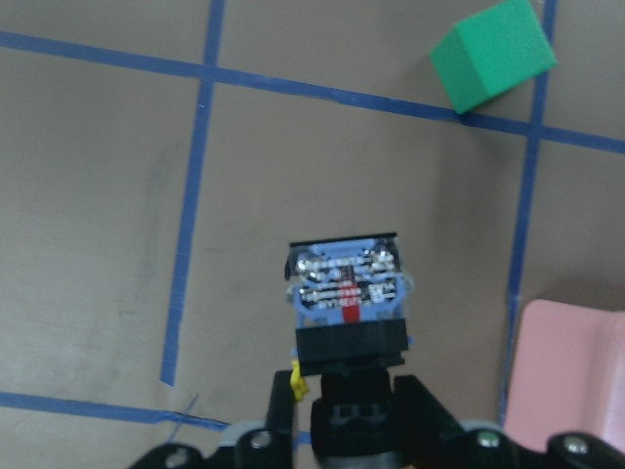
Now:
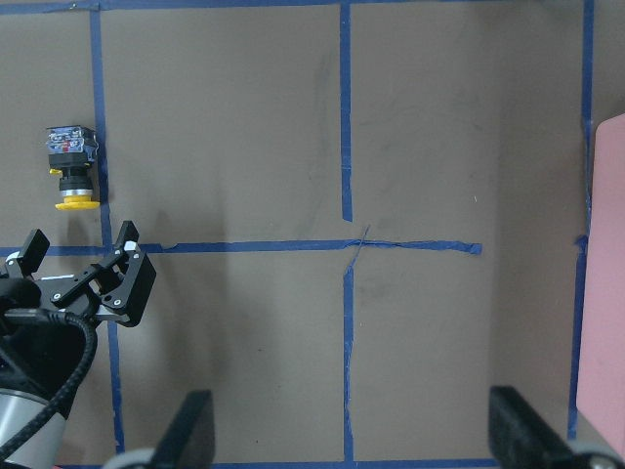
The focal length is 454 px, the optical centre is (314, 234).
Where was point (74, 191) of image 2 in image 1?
out of view
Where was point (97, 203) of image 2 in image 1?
out of view
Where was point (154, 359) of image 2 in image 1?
out of view
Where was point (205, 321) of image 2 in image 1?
out of view
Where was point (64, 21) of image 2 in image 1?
out of view
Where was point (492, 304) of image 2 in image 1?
out of view
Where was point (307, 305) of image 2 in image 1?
out of view
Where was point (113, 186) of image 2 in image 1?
out of view
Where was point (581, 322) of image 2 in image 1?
out of view
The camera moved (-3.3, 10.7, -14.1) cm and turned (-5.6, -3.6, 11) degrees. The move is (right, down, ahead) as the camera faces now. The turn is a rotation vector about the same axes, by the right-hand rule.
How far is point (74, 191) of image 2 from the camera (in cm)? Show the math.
Match in image 1: out of view, so can't triangulate
Estimated depth ≈ 43.0 cm
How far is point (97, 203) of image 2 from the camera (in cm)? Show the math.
Match in image 1: out of view, so can't triangulate
Estimated depth ≈ 44.5 cm
